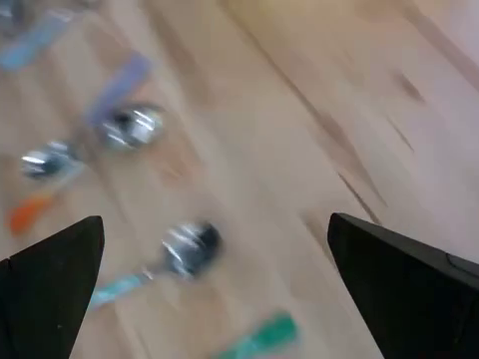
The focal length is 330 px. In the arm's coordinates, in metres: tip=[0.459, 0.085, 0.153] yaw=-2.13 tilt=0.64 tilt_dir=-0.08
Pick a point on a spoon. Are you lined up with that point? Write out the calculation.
Spoon: pixel (193, 242)
Where the gripper would land, going straight down: (274, 240)
Gap right in the image ≈ -0.061 m
Gap up in the image ≈ -0.002 m
Image right, in the arm's axes = (cos(yaw), sin(yaw)) = (cos(-2.13), sin(-2.13)) = (-0.531, -0.848)
Image up, in the arm's axes = (-sin(yaw), cos(yaw)) = (0.848, -0.531)
Move = gap right * image right + gap up * image up = -0.061 * (-0.531, -0.848) + (-0.002) * (0.848, -0.531) = (0.031, 0.053) m
New position = tip + move = (0.459, 0.085) + (0.031, 0.053) = (0.490, 0.138) m
Length of the move = sqrt(0.031^2 + 0.053^2) = 0.061 m
Lined up (within 0.02 m)? 0.061 >= 0.02, so no
